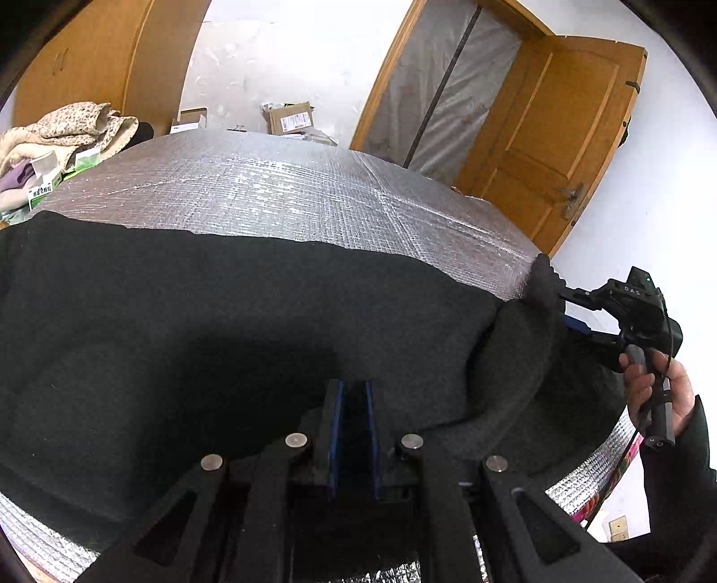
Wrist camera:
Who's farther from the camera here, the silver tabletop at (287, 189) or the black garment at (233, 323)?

silver tabletop

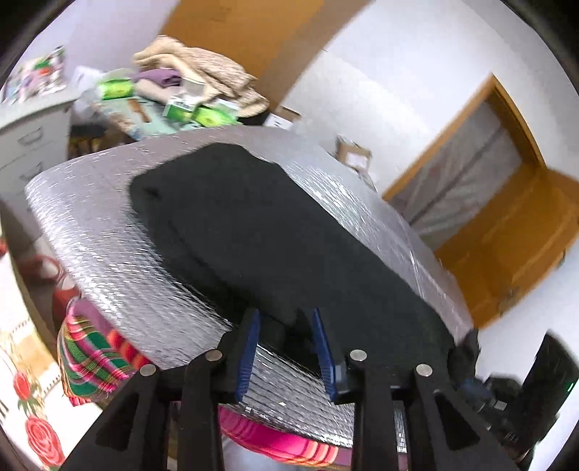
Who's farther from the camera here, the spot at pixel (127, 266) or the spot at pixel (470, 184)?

spot at pixel (470, 184)

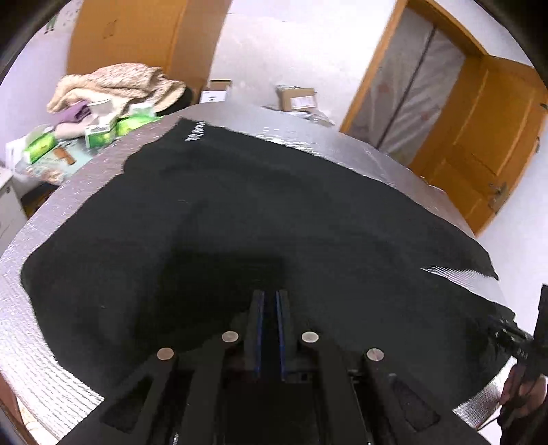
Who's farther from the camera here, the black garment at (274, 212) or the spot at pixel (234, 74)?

spot at pixel (234, 74)

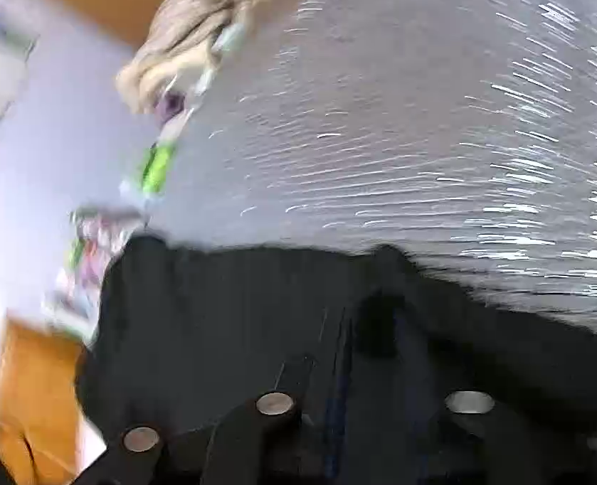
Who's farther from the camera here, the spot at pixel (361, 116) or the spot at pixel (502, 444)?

spot at pixel (361, 116)

